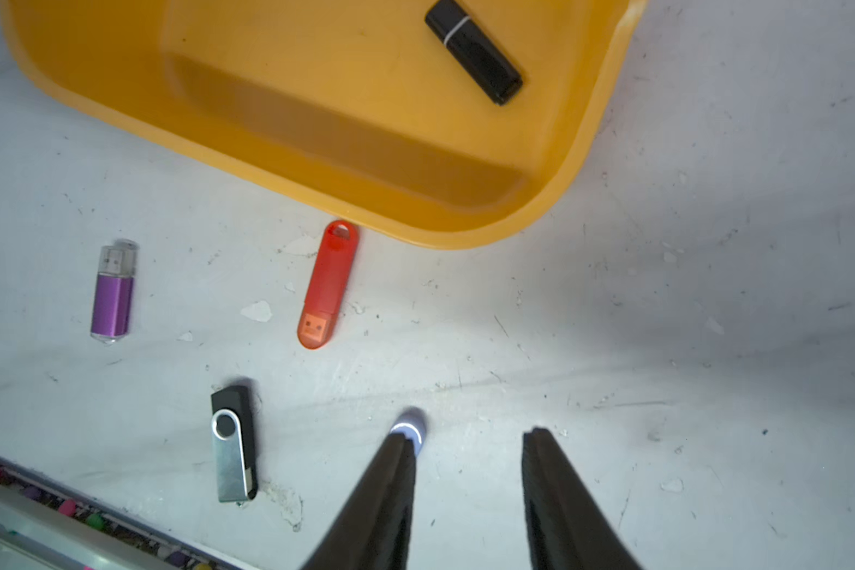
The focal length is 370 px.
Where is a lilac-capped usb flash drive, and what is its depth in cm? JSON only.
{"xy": [116, 272], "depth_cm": 20.8}
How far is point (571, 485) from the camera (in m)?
0.073
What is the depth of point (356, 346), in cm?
19.6
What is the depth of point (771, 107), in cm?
17.3
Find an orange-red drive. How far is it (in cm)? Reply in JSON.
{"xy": [327, 286], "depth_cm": 19.0}
